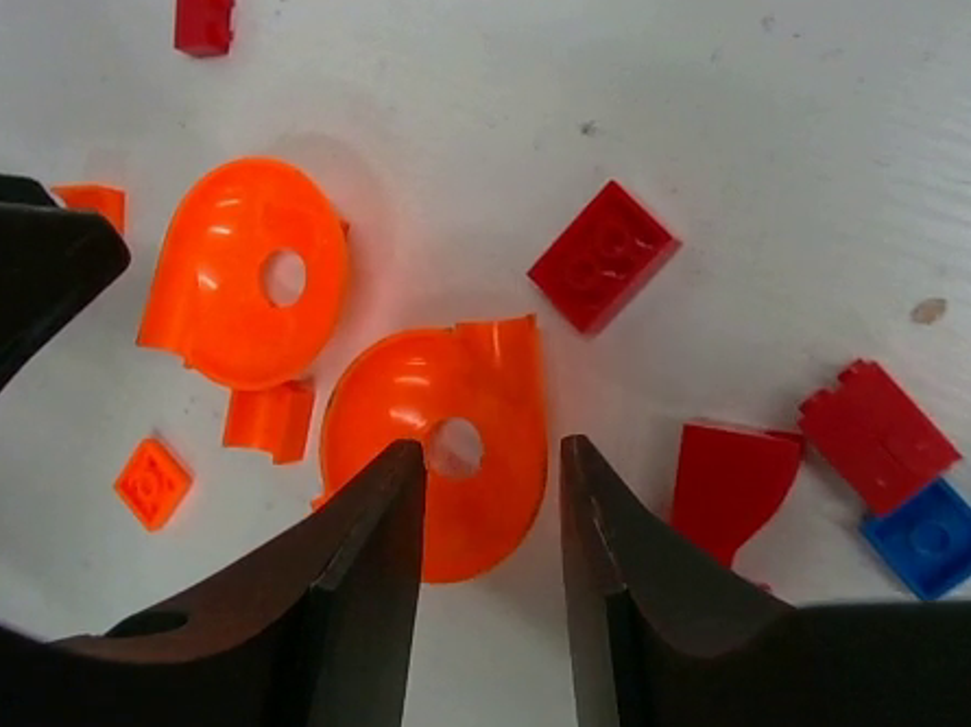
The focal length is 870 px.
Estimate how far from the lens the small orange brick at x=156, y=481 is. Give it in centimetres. 20.3 cm
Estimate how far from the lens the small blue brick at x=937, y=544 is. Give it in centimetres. 13.7 cm
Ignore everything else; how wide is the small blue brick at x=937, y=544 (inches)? 0.6 in
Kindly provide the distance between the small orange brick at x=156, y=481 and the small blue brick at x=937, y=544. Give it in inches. 6.6 in
